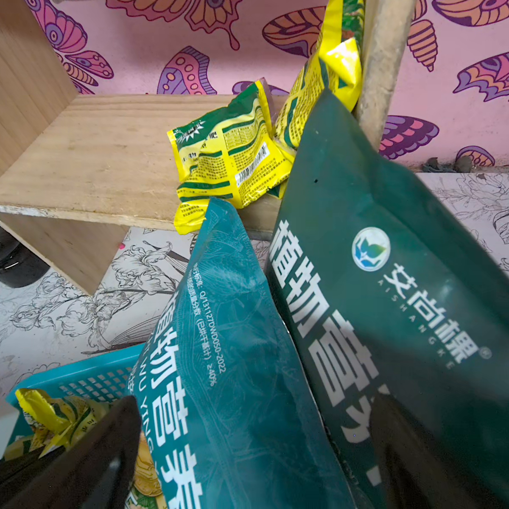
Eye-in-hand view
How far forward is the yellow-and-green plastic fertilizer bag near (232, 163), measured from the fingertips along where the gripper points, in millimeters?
Roughly 190 millimeters
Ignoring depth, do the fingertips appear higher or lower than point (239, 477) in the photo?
Higher
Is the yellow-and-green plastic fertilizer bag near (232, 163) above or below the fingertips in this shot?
Above
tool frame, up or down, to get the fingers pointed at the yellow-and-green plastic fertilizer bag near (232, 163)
Up
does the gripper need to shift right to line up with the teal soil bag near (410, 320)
Yes
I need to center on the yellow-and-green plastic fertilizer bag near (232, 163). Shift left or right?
Left
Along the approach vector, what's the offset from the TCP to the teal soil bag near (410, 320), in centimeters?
Roughly 3.0 centimeters
